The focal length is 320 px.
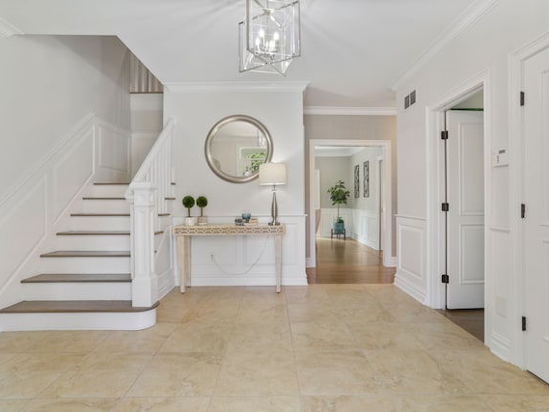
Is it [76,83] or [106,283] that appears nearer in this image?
[106,283]

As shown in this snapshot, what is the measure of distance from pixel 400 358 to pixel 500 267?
3.16ft

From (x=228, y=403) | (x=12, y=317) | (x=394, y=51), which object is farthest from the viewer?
(x=394, y=51)

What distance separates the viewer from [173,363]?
217 cm

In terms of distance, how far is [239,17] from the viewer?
2.64 meters

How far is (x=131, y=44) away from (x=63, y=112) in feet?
3.80

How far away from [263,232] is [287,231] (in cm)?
50

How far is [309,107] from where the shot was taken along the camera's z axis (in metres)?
5.18

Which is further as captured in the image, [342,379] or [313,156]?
[313,156]

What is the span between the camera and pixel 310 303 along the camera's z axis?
11.3 feet

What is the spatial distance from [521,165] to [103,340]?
10.8ft

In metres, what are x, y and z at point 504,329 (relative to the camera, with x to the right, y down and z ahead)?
(1.61, 0.87, 2.23)

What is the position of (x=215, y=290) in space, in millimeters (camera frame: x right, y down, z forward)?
(-725, 1043, 3921)

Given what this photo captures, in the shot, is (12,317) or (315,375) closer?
(315,375)

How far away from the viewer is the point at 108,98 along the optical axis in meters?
4.40

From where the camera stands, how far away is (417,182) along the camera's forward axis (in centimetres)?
360

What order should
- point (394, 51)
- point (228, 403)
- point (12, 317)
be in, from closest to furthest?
point (228, 403)
point (12, 317)
point (394, 51)

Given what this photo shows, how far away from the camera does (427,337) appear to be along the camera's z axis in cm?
258

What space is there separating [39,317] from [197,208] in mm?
2006

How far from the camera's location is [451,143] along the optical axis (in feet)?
10.5

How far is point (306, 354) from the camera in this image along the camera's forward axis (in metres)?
2.28

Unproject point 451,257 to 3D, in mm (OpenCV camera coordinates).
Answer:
(1799, 521, 3248)

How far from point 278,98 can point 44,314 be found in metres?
3.40
